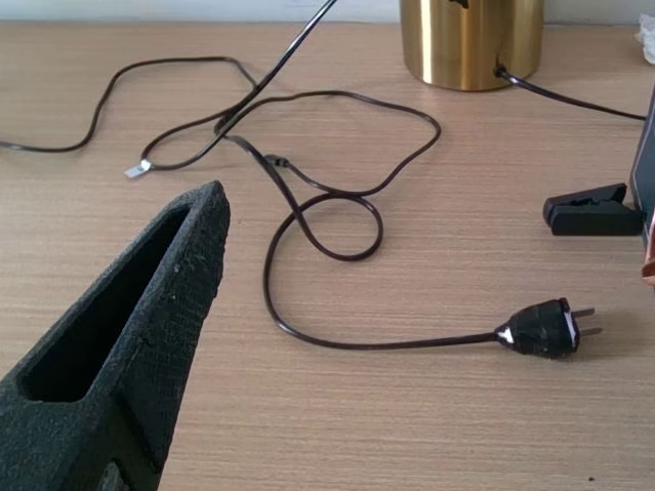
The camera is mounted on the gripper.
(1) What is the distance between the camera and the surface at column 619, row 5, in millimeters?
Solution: 572 mm
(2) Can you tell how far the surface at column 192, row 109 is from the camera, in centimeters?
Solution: 56.7 cm
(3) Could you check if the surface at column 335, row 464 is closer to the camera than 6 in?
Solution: no
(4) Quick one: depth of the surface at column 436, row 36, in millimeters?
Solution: 510 mm
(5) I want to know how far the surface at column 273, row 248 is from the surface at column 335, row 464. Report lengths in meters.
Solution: 0.156 m
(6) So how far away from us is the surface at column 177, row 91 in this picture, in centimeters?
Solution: 58.6 cm
